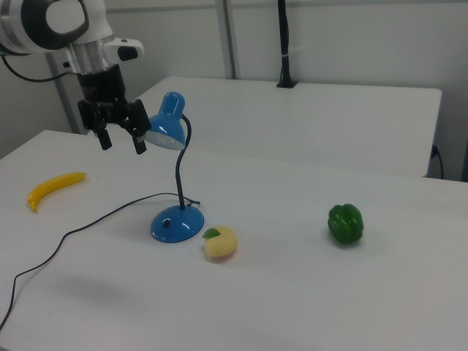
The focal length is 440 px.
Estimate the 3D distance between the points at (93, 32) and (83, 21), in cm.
4.0
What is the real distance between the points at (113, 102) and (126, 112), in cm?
3.2
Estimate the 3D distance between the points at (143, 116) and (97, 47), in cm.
14.0
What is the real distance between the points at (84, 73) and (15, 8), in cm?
16.2
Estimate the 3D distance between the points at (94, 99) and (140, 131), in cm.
9.7
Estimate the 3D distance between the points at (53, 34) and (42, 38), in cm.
1.7
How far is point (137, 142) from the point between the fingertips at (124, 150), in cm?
5.6
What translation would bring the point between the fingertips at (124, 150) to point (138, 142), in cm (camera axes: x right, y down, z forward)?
3.6, -1.1, -4.2
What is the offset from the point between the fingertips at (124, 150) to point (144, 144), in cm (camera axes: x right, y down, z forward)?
4.6, -0.9, -3.5
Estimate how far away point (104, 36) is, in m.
0.76
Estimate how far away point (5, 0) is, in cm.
64.3
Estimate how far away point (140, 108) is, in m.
0.80
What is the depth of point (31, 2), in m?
0.63
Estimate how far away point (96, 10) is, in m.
0.72
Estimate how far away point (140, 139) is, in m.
0.83
